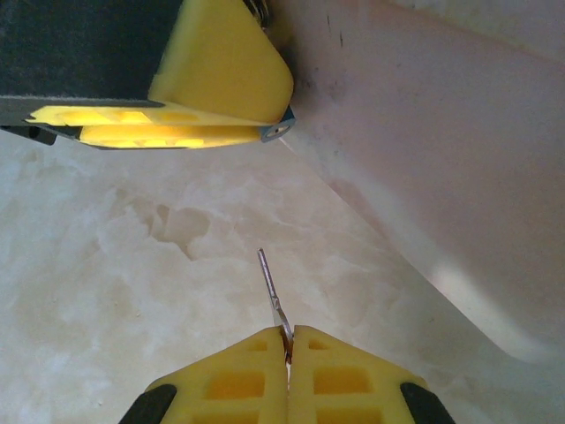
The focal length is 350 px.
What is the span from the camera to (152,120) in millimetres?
91

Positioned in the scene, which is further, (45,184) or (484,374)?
(45,184)

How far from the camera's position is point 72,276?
0.206m

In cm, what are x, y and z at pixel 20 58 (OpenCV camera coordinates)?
(-5.3, -3.2, 7.0)

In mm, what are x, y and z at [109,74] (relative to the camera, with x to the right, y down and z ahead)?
(-37, -30, 73)

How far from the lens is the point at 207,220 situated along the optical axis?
20.2cm

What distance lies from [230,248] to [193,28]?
130mm

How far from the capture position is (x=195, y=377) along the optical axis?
2.62 inches

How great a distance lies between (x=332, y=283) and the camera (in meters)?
0.171

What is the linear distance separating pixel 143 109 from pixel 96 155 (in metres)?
0.194

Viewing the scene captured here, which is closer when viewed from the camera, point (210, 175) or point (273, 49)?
point (273, 49)

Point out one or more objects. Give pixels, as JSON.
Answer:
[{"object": "key", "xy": [269, 283]}]

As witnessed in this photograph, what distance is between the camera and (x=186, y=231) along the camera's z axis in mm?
202

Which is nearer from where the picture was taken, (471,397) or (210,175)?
(471,397)

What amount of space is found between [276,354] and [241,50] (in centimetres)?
7.2

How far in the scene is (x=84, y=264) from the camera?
0.682 feet

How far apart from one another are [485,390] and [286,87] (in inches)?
5.50

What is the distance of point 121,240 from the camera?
0.687 ft
